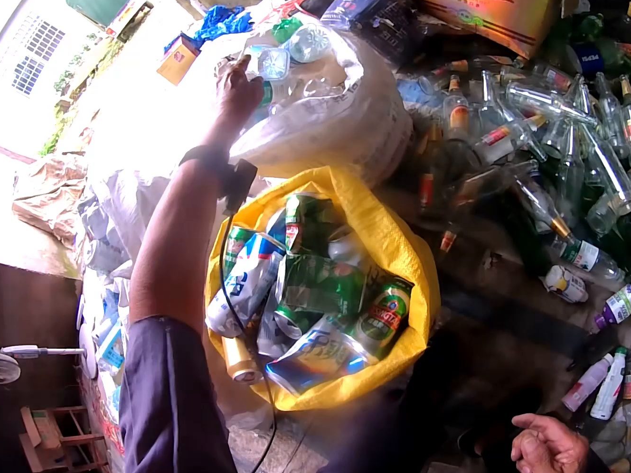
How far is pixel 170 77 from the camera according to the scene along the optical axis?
130.4 cm

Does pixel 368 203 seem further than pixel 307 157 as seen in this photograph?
No

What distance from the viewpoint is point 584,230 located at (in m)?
0.522

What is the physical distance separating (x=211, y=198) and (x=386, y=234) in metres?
0.205

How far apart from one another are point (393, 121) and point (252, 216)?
0.377 meters

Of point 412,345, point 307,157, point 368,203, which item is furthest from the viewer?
point 307,157

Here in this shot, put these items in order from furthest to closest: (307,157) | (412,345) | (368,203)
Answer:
(307,157) → (368,203) → (412,345)

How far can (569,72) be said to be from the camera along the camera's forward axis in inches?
20.80

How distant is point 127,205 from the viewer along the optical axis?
19.62 inches

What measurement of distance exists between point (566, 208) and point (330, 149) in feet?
1.842

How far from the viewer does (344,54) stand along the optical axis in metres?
0.390

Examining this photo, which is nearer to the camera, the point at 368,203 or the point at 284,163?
the point at 368,203

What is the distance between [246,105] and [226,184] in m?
0.109

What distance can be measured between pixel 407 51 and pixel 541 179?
21.27 inches

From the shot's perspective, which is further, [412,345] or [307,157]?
[307,157]

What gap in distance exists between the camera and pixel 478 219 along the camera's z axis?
624 mm

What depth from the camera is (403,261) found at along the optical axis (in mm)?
326

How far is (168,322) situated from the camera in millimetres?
206

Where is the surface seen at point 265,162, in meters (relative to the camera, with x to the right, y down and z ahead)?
(-0.090, -0.129, 0.501)

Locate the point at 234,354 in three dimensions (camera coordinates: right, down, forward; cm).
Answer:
(-13.2, 18.4, 42.3)

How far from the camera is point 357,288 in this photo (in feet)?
1.208

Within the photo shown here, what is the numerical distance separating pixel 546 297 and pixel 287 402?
25.03 inches

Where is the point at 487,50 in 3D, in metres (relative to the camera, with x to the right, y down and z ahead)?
(0.549, -0.631, 0.704)
